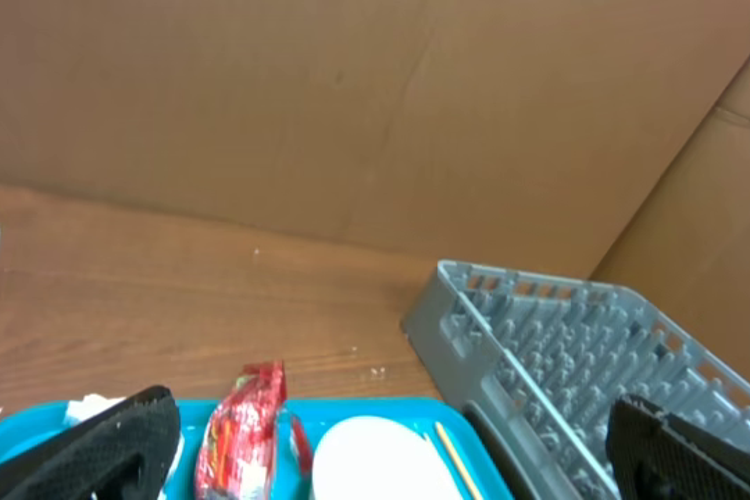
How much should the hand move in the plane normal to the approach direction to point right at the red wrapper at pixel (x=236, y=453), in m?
Left: 0.121 m, down: 0.220 m.
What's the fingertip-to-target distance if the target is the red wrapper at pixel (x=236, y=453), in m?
0.304 m.
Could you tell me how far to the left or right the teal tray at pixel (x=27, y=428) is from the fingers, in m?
Left: 0.250 m.
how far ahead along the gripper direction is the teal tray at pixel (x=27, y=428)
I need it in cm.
14.8 cm.
